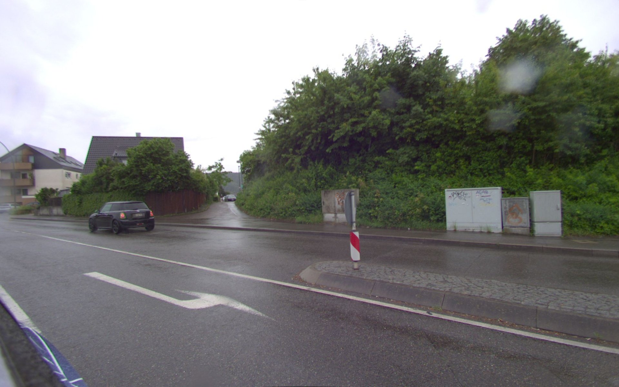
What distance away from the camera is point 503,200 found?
36.5 feet

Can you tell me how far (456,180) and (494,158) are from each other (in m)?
1.81

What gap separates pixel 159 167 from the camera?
71.3 ft

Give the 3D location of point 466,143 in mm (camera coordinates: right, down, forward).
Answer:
(7573, -2231, 15072)

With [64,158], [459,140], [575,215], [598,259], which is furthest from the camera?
[64,158]

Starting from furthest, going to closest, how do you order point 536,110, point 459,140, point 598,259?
point 459,140
point 536,110
point 598,259

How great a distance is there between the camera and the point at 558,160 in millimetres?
14321

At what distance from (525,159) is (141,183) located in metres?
22.7

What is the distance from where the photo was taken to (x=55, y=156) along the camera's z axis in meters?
62.5

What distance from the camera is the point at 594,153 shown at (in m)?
13.2

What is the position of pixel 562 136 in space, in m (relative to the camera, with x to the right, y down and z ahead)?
(10.22, -2.15, 12.77)

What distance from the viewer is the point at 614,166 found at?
12.8 m

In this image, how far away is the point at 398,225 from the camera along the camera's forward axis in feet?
43.2

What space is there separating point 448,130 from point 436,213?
4228 millimetres

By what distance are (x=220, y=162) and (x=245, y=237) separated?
37373 mm

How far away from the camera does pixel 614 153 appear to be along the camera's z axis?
13.1 metres

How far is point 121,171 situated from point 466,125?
2138 cm

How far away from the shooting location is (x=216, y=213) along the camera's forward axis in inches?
948

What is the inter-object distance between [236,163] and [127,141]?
63.2 feet

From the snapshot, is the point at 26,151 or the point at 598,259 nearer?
the point at 598,259

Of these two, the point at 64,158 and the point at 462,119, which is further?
the point at 64,158

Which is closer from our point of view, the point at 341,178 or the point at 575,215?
the point at 575,215

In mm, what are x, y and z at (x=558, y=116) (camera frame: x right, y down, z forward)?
(9836, -2878, 12485)
